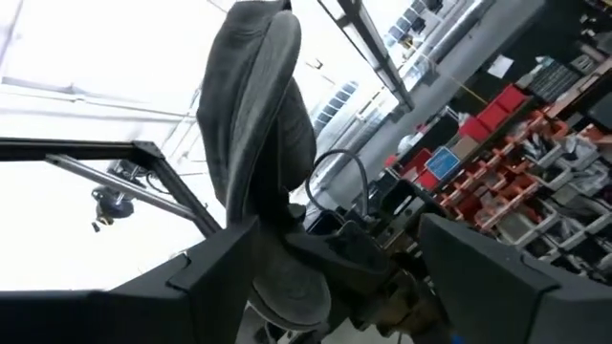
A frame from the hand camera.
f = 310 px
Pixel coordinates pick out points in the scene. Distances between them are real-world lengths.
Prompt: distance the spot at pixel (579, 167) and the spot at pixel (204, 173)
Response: 10.5 ft.

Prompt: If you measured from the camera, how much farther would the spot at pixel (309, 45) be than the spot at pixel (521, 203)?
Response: 4.1 ft.

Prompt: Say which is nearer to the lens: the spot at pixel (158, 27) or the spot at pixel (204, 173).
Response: The spot at pixel (158, 27).

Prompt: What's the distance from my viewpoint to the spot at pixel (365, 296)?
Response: 0.7 ft.

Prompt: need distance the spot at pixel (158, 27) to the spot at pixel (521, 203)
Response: 8.5 ft.

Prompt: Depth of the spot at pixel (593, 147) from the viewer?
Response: 5.6 ft.

